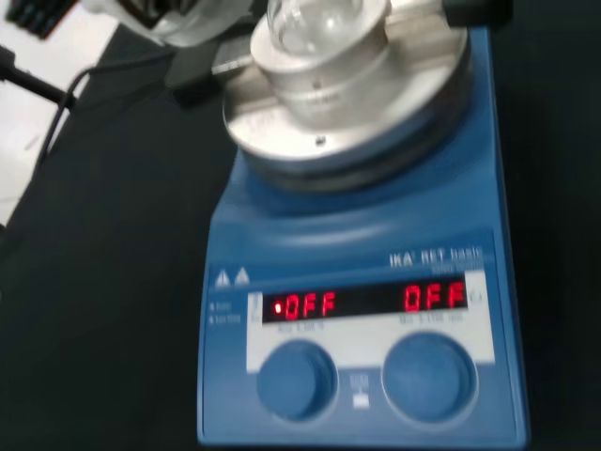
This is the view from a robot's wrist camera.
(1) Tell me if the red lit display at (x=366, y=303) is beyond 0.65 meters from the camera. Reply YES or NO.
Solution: NO
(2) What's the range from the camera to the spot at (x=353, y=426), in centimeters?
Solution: 26.4 centimeters
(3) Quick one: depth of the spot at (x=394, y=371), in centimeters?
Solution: 25.5 centimeters
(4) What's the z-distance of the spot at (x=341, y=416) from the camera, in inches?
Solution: 10.5 inches
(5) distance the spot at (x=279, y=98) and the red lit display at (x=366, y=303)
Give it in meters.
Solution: 0.123 meters
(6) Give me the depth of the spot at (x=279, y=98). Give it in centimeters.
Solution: 31.6 centimeters
